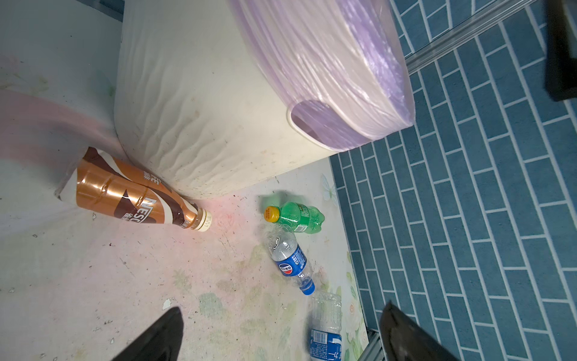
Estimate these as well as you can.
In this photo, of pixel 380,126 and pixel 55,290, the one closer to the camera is pixel 380,126.
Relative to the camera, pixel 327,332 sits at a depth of 42.4 centimeters.
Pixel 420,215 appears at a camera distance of 58.9 centimeters.
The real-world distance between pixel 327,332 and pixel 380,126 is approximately 42.1 centimeters.
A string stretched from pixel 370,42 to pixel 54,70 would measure 36.3 centimeters.
